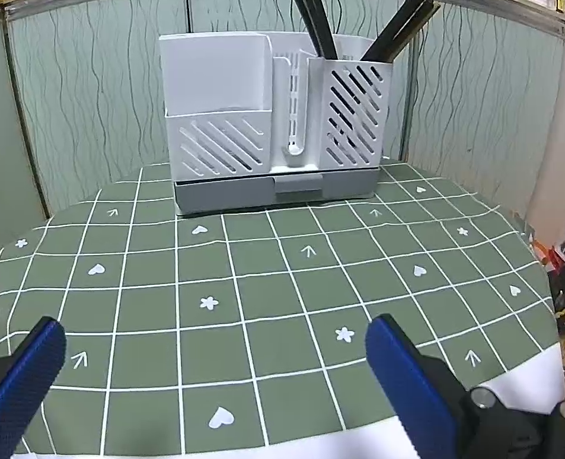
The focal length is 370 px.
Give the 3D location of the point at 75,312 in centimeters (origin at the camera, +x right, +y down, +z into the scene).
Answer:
(-16.2, 6.9, 25.1)

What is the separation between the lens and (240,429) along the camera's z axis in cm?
19.5

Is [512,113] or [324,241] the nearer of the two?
[324,241]

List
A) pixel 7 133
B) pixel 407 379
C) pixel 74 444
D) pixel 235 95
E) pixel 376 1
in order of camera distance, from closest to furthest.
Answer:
1. pixel 407 379
2. pixel 74 444
3. pixel 235 95
4. pixel 376 1
5. pixel 7 133

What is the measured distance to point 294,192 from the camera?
1.288 feet

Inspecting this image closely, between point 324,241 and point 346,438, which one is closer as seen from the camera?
point 346,438

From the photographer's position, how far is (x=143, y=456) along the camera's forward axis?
16.9 cm

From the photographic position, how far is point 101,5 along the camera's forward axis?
0.574 meters

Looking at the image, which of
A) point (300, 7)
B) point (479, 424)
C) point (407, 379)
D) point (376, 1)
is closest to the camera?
point (479, 424)

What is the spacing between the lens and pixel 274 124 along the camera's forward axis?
35.9 centimetres

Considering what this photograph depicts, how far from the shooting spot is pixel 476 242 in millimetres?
371

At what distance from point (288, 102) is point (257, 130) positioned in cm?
4.3

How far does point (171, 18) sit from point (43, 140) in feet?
1.460

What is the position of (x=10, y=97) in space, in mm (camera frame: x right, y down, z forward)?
(-633, -321, 649)

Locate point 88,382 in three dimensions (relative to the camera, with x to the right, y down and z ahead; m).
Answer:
(-0.125, 0.105, 0.203)

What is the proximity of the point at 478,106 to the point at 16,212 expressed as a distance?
3.666 feet

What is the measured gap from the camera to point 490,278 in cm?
32.3

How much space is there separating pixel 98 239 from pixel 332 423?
276 millimetres

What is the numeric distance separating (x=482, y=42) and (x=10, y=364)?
857 mm

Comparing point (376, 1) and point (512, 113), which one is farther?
point (512, 113)

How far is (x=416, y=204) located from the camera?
1.416 feet

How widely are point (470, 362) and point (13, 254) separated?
42.8cm

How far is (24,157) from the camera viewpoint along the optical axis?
0.739 m
